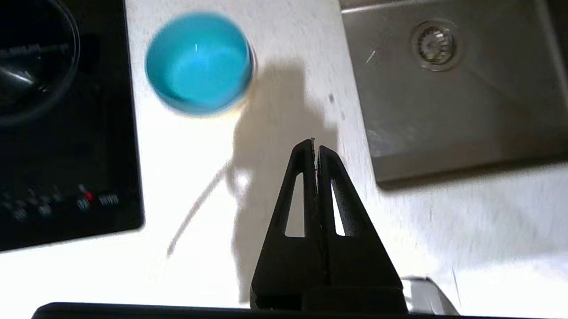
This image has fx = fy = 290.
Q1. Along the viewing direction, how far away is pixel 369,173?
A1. 344 mm

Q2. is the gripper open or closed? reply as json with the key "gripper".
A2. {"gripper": "closed"}

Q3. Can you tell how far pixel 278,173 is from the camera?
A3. 344 mm

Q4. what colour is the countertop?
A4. the countertop is white.

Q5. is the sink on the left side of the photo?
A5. no, it's on the right

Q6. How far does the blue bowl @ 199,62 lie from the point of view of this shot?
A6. 348 mm

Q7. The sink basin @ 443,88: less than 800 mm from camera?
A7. yes

